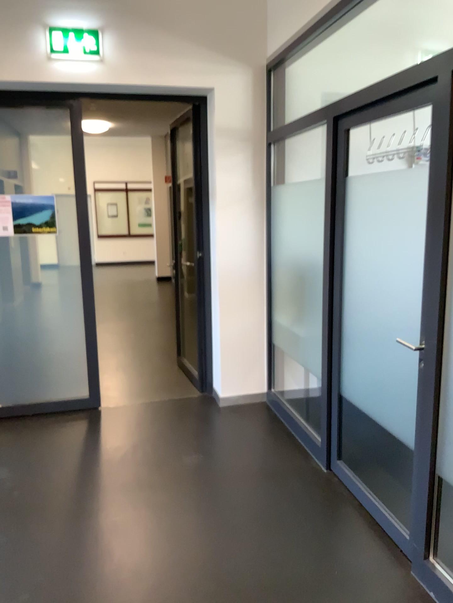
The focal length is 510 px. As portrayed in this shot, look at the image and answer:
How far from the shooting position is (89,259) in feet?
12.9

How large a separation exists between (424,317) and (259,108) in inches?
93.3

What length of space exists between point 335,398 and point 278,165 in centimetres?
188

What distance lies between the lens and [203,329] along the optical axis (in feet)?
14.2

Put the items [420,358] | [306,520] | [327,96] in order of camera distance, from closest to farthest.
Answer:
[420,358] → [306,520] → [327,96]

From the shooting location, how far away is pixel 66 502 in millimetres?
2791

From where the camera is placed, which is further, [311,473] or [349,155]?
[311,473]

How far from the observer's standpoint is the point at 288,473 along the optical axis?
3.05 metres

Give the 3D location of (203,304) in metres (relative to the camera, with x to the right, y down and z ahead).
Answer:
(-0.19, 0.08, 4.31)

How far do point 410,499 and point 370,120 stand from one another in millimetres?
1765

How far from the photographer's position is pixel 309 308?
374 centimetres

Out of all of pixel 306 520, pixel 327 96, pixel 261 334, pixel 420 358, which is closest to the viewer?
pixel 420 358

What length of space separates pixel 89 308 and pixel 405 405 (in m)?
2.53

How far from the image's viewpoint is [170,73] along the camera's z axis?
11.8 ft

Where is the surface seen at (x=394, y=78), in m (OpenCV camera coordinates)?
(0.73, -0.94, 2.19)

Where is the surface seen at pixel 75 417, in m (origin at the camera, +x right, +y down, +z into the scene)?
(-1.16, 0.95, 3.92)

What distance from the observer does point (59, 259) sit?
12.9 ft

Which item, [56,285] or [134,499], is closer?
[134,499]

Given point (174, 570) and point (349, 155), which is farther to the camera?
point (349, 155)

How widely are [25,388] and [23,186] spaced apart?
157cm

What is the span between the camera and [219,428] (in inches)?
145

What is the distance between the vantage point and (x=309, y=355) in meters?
3.64

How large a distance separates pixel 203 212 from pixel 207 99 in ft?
2.83
